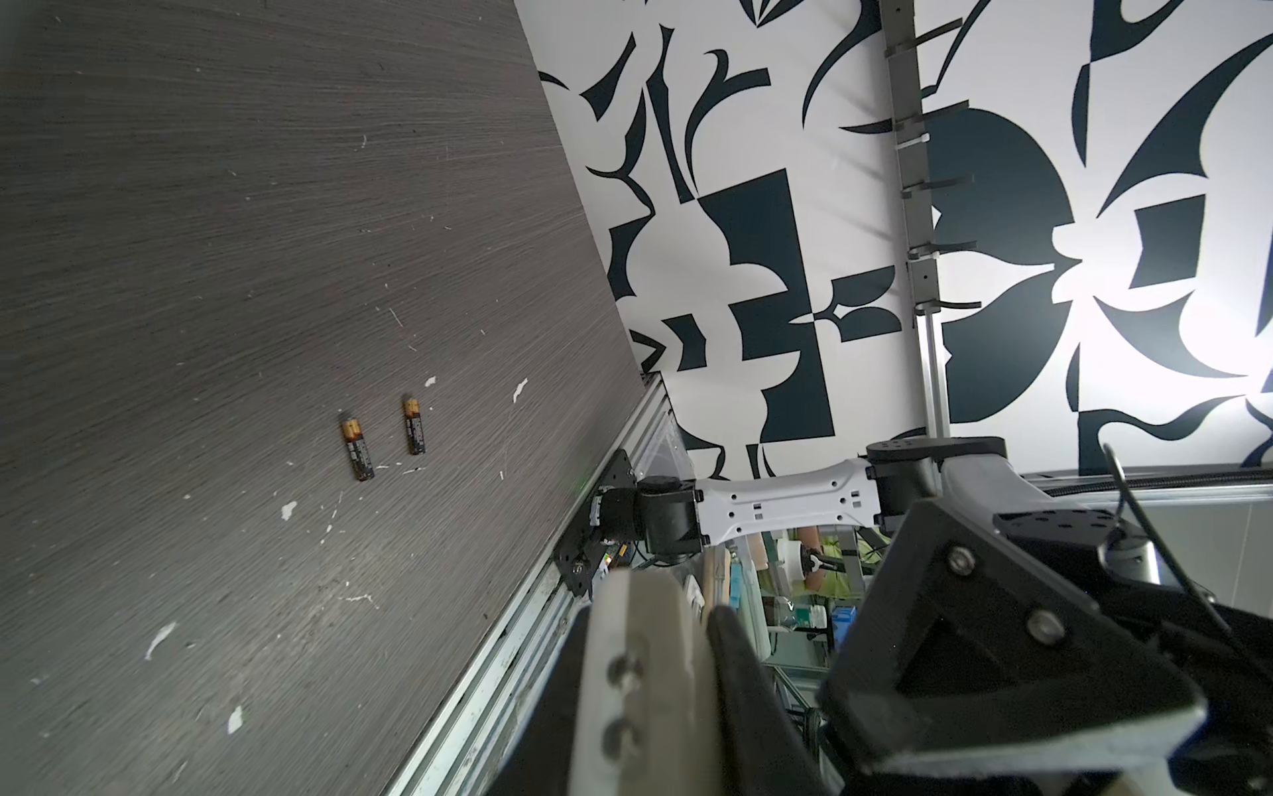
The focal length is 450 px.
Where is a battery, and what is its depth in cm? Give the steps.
Location: (351, 426)
Edge pixels: (346, 413), (367, 479)
Span in pixels = √((367 − 346)² + (479 − 413)²) = 69 px
Physical span ≈ 4.7 cm
Distance from the camera = focal length × physical span ÷ span in pixels = 450 × 4.7 ÷ 69 = 30.7 cm
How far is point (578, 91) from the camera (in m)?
0.669
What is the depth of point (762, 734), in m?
0.063
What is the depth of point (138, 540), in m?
0.225
